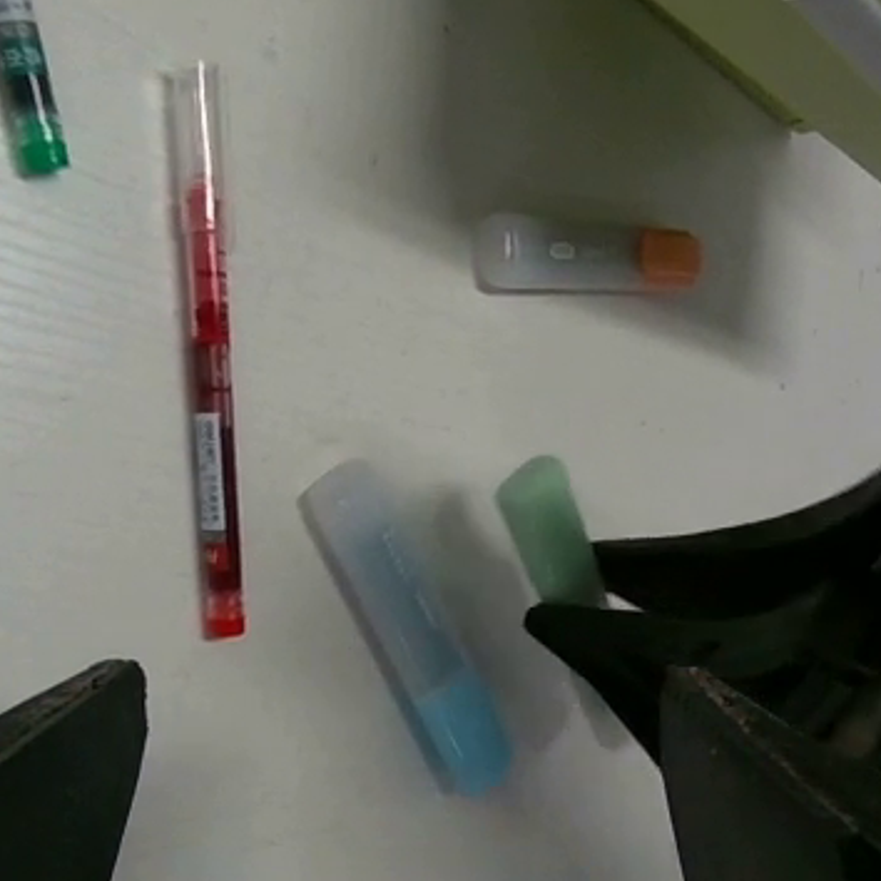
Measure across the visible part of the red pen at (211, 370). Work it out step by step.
Physical size ≈ 14.1 cm
Opposite edges: (192, 68), (228, 635)
Size in pixels = sqrt((228 - 192)^2 + (635 - 68)^2) = 568 px
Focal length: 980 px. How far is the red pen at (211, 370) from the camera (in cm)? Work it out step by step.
Depth = focal length * physical size / size in pixels = 980 * 14.1 / 568 = 24.3 cm
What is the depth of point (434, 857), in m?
0.33
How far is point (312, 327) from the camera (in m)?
0.27
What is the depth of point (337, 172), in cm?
27.3
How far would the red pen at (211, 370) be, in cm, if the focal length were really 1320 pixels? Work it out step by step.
Depth = focal length * physical size / size in pixels = 1320 * 14.1 / 568 = 32.8 cm
